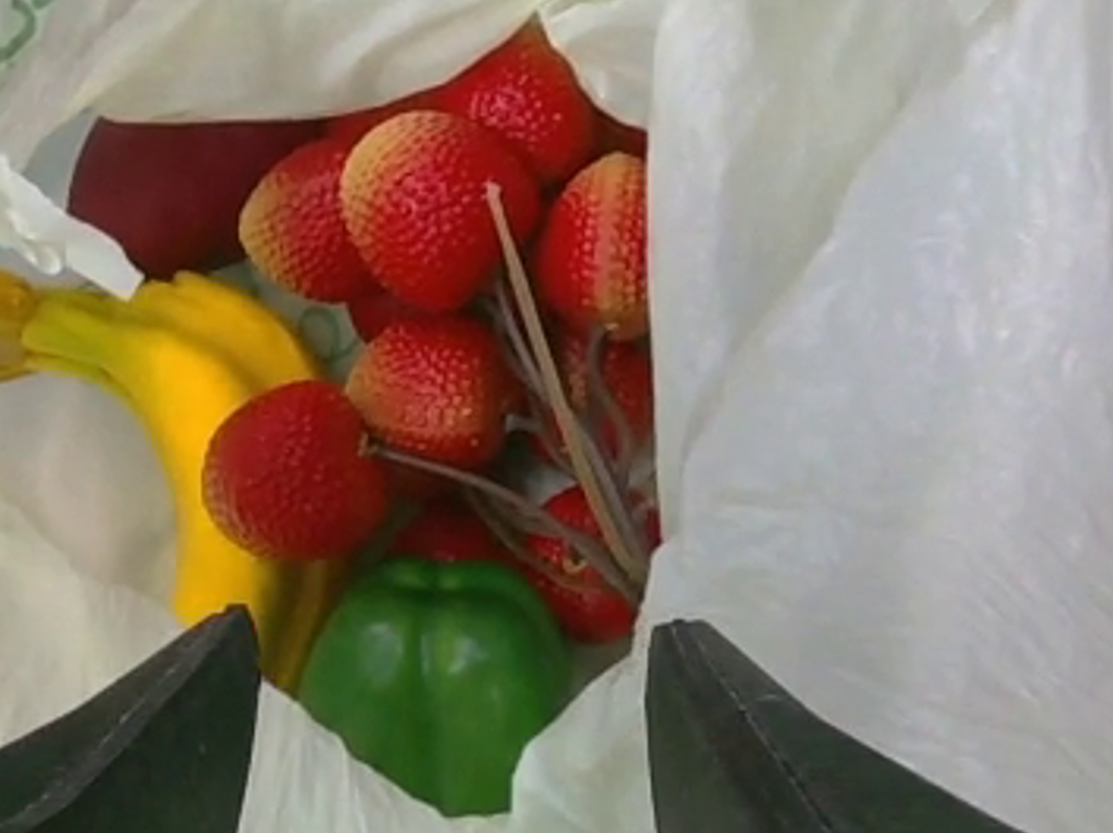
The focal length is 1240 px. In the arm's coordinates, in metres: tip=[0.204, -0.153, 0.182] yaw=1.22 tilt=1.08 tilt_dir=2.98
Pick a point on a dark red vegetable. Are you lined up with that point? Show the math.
Dark red vegetable: at (165, 190)
Where the gripper would land if lowered straight down: (609, 669)
Gap right in the image ≈ -0.123 m
Gap up in the image ≈ 0.122 m
Image right, in the arm's axes = (cos(yaw), sin(yaw)) = (cos(1.22), sin(1.22)) = (0.344, 0.939)
Image up, in the arm's axes = (-sin(yaw), cos(yaw)) = (-0.939, 0.344)
Move = gap right · image right + gap up · image up = -0.123 · (0.344, 0.939) + 0.122 · (-0.939, 0.344) = (-0.157, -0.074) m
New position = tip + move = (0.204, -0.153) + (-0.157, -0.074) = (0.047, -0.227) m
Length of the move = √((-0.157)² + (-0.074)²) = 0.174 m
Lined up (within 0.02 m)? 0.174 ≥ 0.02, so no
